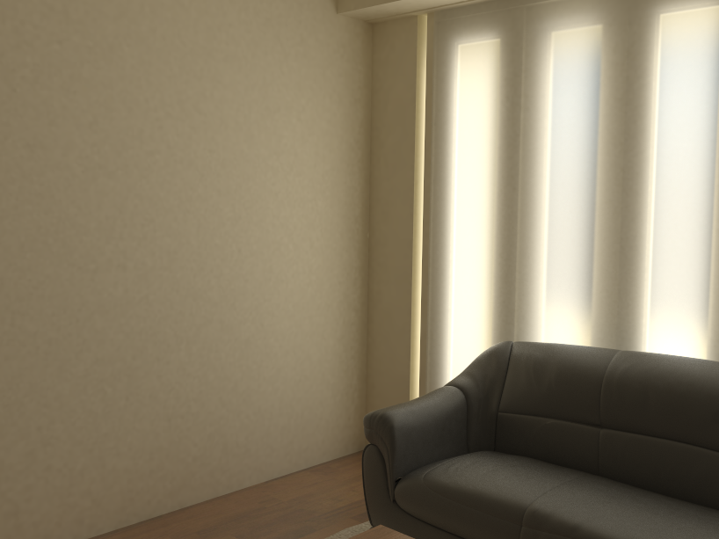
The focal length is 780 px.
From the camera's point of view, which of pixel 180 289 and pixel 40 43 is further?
pixel 180 289

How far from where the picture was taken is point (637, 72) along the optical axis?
3.51m

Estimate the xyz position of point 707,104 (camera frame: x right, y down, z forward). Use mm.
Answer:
(1478, -703, 3315)

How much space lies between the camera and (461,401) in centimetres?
364

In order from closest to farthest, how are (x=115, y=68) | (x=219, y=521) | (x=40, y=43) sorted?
(x=40, y=43)
(x=115, y=68)
(x=219, y=521)

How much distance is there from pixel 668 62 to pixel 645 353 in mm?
1275

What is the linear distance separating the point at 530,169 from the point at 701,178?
842 mm

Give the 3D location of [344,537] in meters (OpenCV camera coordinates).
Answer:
(-0.07, 1.23, 3.61)

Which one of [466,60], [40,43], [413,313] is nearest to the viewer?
[40,43]

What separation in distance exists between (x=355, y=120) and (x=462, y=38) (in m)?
0.80

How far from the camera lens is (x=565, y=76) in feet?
12.3

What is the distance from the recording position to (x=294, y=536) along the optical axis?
362 cm

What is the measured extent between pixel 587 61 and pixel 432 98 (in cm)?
93

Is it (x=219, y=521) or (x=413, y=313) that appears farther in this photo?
(x=413, y=313)

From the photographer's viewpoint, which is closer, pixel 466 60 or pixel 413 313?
pixel 466 60

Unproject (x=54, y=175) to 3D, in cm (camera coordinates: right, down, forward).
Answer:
(-130, -40, 330)

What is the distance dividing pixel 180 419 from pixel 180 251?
84cm

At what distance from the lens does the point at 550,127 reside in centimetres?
383

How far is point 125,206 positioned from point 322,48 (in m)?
1.51

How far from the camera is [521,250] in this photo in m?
3.99

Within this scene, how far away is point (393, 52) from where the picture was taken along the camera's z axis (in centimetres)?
452

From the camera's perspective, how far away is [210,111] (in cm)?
384

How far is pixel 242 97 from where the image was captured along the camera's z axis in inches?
156
